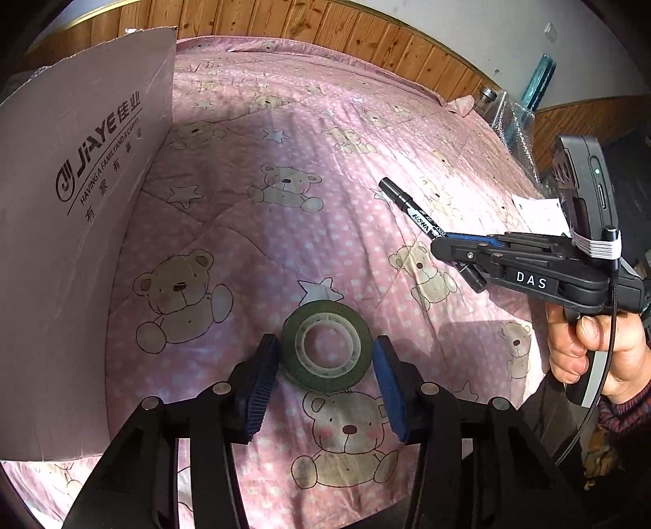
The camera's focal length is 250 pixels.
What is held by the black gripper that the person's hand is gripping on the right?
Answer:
a black marker pen
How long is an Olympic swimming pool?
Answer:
50 metres
How far are the green tape roll near (327,346) and the pink bear-print quilt near (284,142) from each other? [mm]
Answer:
204mm.
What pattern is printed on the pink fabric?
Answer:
It has teddy bears, stars and small dots on it.
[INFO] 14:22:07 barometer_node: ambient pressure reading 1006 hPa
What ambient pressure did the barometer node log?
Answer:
1006 hPa
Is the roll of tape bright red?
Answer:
no, it's green
